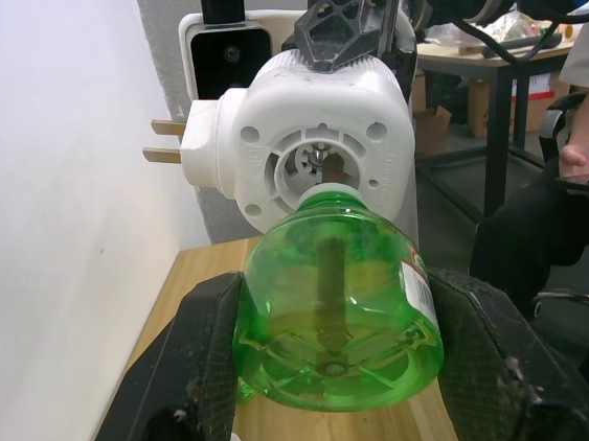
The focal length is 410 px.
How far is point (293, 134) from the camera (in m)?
0.114
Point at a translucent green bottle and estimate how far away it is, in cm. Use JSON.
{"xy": [337, 333], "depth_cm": 7.7}
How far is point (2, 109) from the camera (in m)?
0.251
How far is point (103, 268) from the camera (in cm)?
35.0
